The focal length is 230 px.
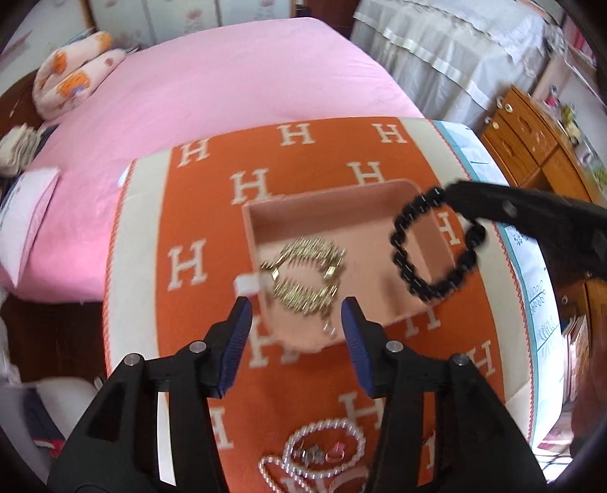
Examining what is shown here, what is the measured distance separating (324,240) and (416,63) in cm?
149.4

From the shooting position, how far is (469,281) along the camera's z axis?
22.2 centimetres

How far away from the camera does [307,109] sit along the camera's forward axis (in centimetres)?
54.6

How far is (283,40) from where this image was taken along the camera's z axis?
2.818 feet

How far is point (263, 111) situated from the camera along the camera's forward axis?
0.542 meters

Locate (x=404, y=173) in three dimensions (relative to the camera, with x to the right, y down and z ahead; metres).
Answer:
(0.147, -0.089, 0.288)

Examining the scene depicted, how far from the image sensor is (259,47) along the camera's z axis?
2.631 ft

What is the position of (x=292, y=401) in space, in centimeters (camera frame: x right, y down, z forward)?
(-0.5, 14.5, 17.2)

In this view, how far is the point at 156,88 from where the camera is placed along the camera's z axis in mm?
660

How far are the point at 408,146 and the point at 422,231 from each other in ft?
0.544

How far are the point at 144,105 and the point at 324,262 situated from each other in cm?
85.1

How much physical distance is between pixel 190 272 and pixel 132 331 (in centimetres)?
9.7

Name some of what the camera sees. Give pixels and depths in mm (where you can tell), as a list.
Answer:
- pearl necklace (322, 451)
- pink open box (261, 212): 212 mm
- gold spiky bracelet (305, 275)
- pink bed (227, 83): 625 mm
- black bead bracelet (435, 247)
- blanket (190, 227): 246 mm

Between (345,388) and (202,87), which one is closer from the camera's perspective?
(345,388)

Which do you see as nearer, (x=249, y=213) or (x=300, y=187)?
(x=249, y=213)

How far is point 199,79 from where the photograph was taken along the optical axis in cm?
66.0

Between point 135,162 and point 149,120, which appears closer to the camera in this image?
point 135,162

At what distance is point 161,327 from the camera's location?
0.196 m
